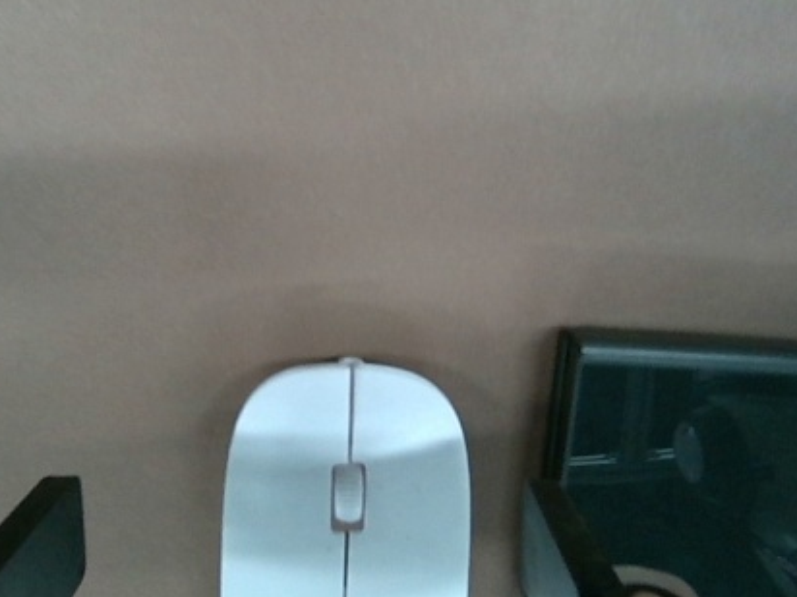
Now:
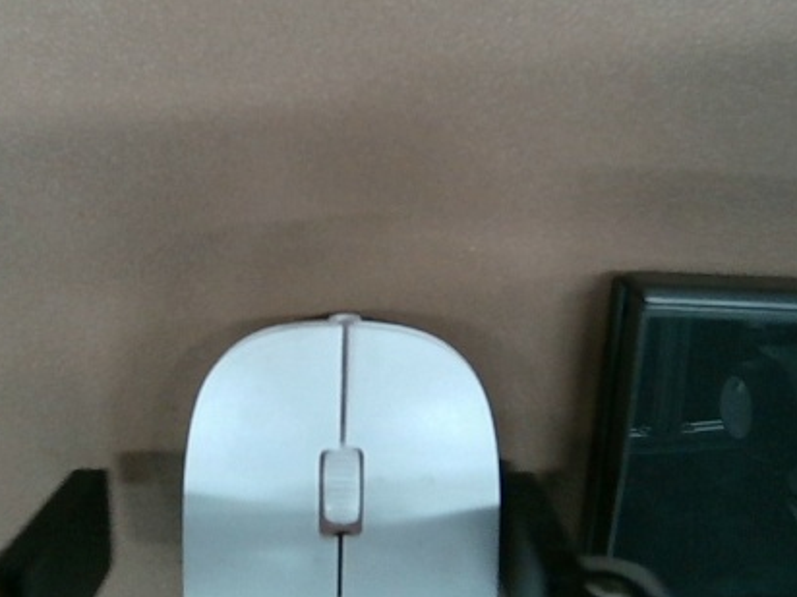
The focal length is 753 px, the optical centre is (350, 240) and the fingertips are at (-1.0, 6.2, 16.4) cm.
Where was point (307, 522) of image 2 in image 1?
[321, 520]
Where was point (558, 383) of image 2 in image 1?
[512, 417]
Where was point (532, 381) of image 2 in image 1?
[496, 414]
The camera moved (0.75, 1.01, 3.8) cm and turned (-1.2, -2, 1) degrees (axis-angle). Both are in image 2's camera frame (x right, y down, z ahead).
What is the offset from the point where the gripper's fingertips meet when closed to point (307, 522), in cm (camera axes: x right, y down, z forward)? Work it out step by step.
Same point in image 1: (321, 520)
Lens distortion: small
With the camera's turn undone = (321, 520) rotated by (1.2, 2, -1) degrees = (352, 502)
Disparity in x = 352 − 307 = 45 px
Pixels from centre = 352 − 350 = 2 px
Depth = (focal length × move right − pixels from centre × move ahead) ÷ disparity = (753 × 0.75 − 2 × 3.8) ÷ 45 = (564.75 − 7.6) ÷ 45 = 557.15 ÷ 45 = 12.4 cm
Right of the camera = (x − centre x) × depth ÷ focal length = (307 − 350) × 12.4 ÷ 753 = -0.7 cm
Down from the camera = (y − centre y) × depth ÷ focal length = (522 − 240) × 12.4 ÷ 753 = 4.6 cm
From the fingertips = (right, down, depth) − fingertips = (-0.7, 4.6, 12.4) − (-1.0, 6.2, 16.4) = (0.3, -1.6, -4.0) cm
If I closed now, would that point be between the fingertips? no
